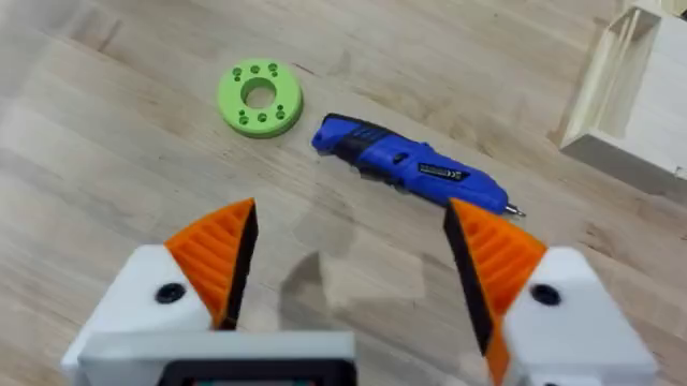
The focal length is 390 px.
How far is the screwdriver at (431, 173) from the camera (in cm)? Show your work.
Physical span ≈ 20.5 cm
Endpoints: (317, 131), (511, 203)
Span in pixels = √((511 - 317)² + (203 - 131)²) = 207 px
Depth = focal length × physical span / span in pixels = 390 × 20.5 / 207 = 38.6 cm
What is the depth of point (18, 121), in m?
0.417
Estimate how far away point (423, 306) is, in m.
0.391
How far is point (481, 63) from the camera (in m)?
0.467
